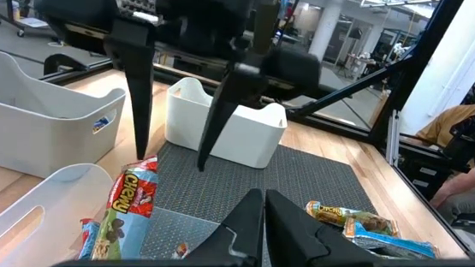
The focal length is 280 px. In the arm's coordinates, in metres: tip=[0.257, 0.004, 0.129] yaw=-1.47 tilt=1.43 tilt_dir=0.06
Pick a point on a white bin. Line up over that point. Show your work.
White bin: at (29, 119)
Where the gripper would land: below the image
Offset right in the image ≈ -0.207 m
Offset up in the image ≈ 0.176 m
Image right, in the arm's axes = (cos(yaw), sin(yaw)) = (cos(-1.47), sin(-1.47)) = (0.101, -0.995)
Image up, in the arm's axes = (-sin(yaw), cos(yaw)) = (0.995, 0.101)
Move = offset right × image right + offset up × image up = -0.207 × (0.101, -0.995) + 0.176 × (0.995, 0.101) = (0.154, 0.224) m
New position = tip + move = (0.257, 0.004) + (0.154, 0.224) = (0.411, 0.228) m
Length of the move = √(0.154² + 0.224²) = 0.272 m
Lined up already (within 0.02 m)? 0.272 ≥ 0.02, so no
